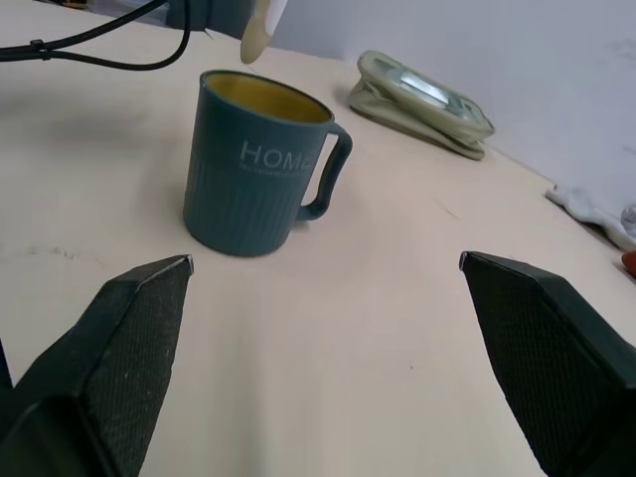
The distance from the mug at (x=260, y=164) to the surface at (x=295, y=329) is 92 mm.
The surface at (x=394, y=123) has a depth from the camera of 625 mm.
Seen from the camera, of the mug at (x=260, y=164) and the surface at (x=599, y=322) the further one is the mug at (x=260, y=164).
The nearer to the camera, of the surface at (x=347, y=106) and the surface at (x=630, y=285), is the surface at (x=630, y=285).
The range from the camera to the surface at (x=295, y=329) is 217 mm.
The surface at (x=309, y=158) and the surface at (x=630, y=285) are 424 mm apart.
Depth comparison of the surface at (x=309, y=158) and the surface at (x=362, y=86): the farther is the surface at (x=362, y=86).
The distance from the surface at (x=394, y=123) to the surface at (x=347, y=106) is 85 mm.
